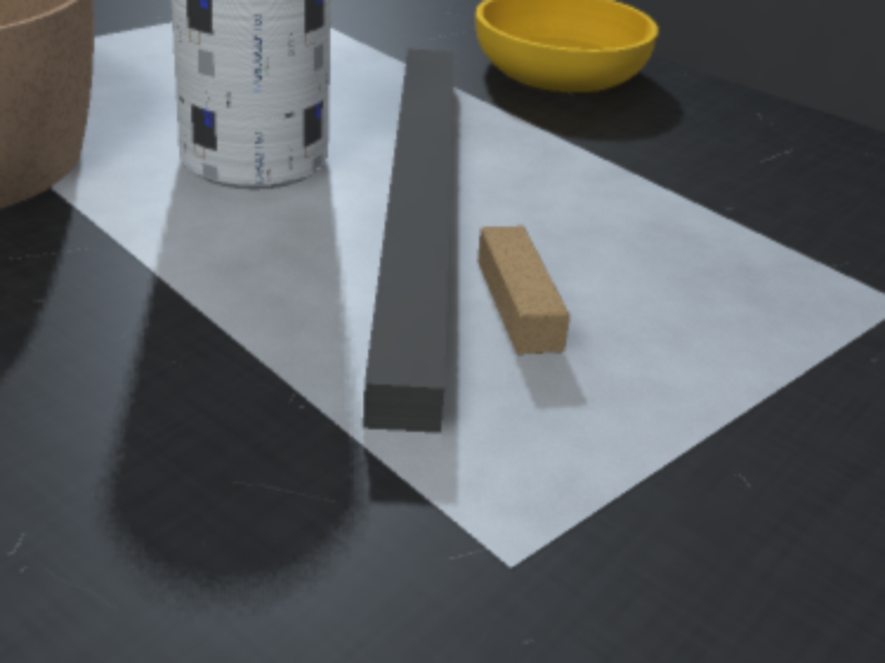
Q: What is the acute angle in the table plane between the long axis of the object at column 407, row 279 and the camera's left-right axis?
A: Around 89°.
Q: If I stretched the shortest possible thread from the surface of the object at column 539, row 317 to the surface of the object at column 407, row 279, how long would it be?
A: Around 1.2 cm.
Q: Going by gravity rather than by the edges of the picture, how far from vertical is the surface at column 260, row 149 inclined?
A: Around 0°.
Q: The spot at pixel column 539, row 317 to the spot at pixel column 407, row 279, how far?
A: Around 4.9 cm.
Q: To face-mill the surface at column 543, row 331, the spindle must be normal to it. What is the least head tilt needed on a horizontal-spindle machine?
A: Around 0°.
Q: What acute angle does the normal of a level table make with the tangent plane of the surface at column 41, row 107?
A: Around 7°.
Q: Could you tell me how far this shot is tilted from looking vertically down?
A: Around 56°.
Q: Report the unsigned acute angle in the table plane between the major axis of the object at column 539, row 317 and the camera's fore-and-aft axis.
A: Around 14°.
